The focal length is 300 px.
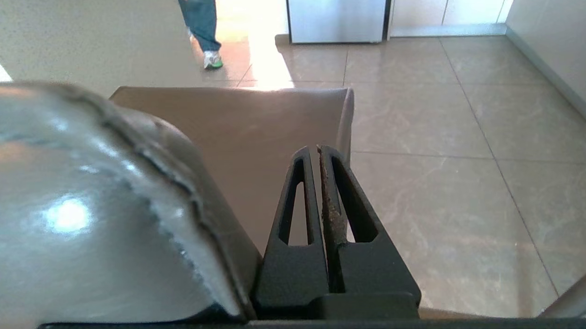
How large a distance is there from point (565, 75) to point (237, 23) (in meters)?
2.266

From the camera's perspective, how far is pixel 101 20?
26.79 inches

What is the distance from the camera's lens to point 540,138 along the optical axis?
1.187 metres

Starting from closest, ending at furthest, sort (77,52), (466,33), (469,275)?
1. (77,52)
2. (469,275)
3. (466,33)

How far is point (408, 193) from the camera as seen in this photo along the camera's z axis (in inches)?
41.06

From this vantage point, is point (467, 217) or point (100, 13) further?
point (467, 217)

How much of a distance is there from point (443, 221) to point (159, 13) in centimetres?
108.0

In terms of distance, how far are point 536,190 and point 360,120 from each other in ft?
2.347

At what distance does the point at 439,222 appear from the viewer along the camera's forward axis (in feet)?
3.091

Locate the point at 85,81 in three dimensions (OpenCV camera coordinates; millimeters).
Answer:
(-458, -184, 654)

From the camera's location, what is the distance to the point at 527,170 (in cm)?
107.2

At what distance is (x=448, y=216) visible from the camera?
0.958 meters

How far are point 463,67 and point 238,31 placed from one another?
5.569ft

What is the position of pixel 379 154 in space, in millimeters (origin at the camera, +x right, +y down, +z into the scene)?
(356, -42, 1212)

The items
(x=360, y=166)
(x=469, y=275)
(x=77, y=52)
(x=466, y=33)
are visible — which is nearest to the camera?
(x=77, y=52)

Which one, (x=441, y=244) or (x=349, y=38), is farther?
(x=349, y=38)

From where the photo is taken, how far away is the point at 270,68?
1.877 meters

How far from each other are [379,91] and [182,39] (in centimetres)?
101.9

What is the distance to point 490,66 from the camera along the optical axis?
167.2cm

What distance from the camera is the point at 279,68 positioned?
1877 mm

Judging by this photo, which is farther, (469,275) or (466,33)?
(466,33)

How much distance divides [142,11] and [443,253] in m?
1.086

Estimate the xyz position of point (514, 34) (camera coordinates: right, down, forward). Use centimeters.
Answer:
(135.3, -79.9, 178.7)
